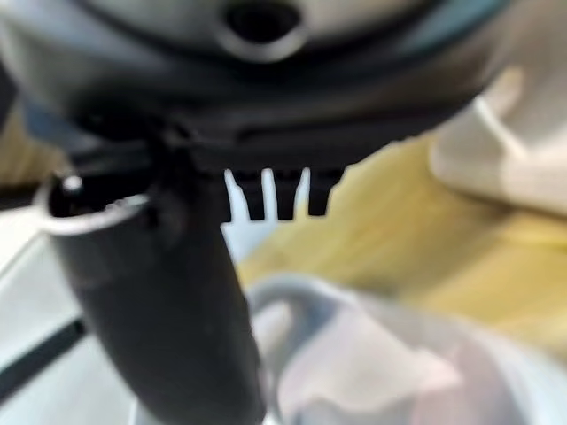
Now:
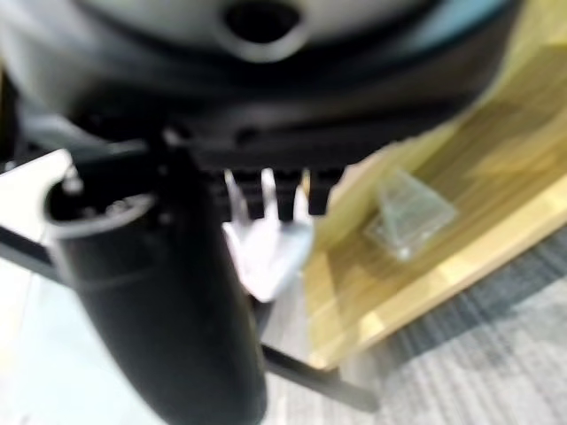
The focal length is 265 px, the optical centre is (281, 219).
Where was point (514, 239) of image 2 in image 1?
out of view
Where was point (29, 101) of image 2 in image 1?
on the gripper
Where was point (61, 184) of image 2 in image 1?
on the gripper
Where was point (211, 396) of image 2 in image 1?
on the gripper
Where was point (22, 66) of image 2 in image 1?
on the gripper
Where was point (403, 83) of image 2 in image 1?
on the gripper
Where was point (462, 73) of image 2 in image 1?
on the gripper
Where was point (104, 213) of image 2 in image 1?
on the gripper
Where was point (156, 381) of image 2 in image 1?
on the gripper
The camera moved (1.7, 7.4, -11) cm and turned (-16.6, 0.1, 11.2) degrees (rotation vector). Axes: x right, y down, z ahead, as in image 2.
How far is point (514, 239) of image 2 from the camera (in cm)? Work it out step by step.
In image 1: out of view, so can't triangulate
Estimated depth: about 24.1 cm
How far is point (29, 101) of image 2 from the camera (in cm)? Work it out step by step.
In image 1: it moves with the camera, so can't triangulate
Estimated depth: about 4.9 cm
